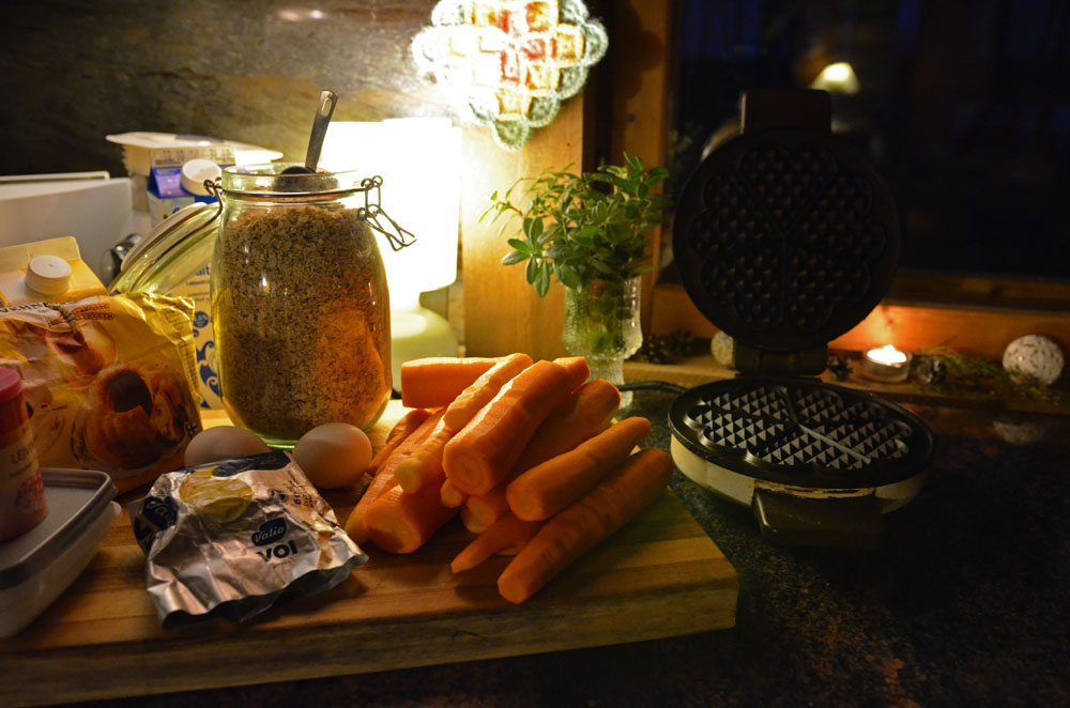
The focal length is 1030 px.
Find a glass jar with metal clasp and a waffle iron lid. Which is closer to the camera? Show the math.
Glass jar with metal clasp: pixel (288, 294), depth ≈ 77.6 cm
Waffle iron lid: pixel (784, 230), depth ≈ 85.5 cm
Compare the depths: 77.6 < 85.5
Answer: glass jar with metal clasp
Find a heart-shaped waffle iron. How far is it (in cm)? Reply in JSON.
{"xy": [781, 320], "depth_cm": 85.6}
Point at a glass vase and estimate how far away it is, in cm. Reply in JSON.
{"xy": [604, 326], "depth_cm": 95.3}
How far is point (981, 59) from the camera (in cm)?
101.3
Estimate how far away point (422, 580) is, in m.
0.674
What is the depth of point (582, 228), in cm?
90.4
